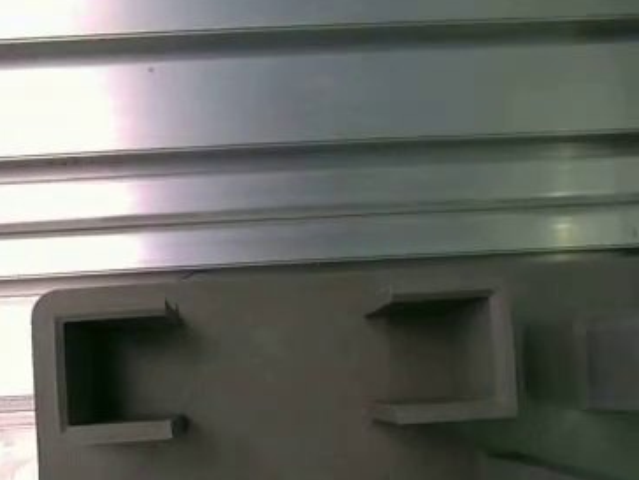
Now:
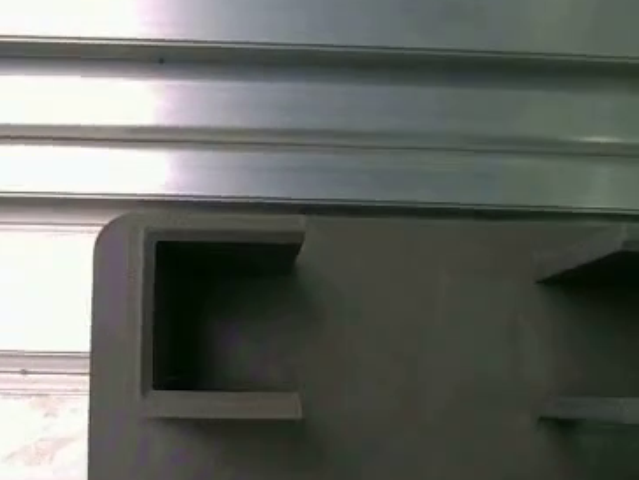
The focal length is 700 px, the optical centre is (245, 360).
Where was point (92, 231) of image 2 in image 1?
[30, 301]
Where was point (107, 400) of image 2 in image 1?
[50, 430]
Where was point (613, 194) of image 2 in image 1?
[424, 243]
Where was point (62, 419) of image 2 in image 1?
[18, 446]
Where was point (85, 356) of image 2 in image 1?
[31, 397]
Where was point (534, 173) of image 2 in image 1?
[362, 231]
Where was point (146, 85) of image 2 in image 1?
[62, 189]
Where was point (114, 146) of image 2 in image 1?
[42, 238]
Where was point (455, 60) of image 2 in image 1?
[296, 150]
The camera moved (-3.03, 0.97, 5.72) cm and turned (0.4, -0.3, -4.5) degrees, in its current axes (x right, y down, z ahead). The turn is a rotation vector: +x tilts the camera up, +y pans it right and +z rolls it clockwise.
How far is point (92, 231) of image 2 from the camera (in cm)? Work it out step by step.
Same point in image 1: (30, 301)
Lens distortion: small
Without the rotation = (30, 301) rotated by (-0.4, 0.3, 4.5) degrees = (39, 290)
Shift in y = 290 - 231 = 59 px
Pixels from centre = 290 - 360 = -70 px
Depth = (focal length · move down - pixels from centre · move ahead) / shift = (700 · 0.97 - (-70) · 5.72) / 59 = (679 - (-400.4)) / 59 = 1079.4 / 59 = 18.3 cm
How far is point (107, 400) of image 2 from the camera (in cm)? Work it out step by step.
Same point in image 1: (50, 430)
Lens distortion: small
Without the rotation = (50, 430) rotated by (-0.4, 0.3, 4.5) degrees = (49, 419)
Shift in x = 49 - 107 = -58 px
Pixels from centre = 49 - 245 = -196 px
Depth = (focal length · move right - pixels from centre · move ahead) / shift = (700 · (-3.03) - (-196) · 5.72) / (-58) = (-2121 - (-1121.12)) / (-58) = -999.88 / (-58) = 17.2 cm
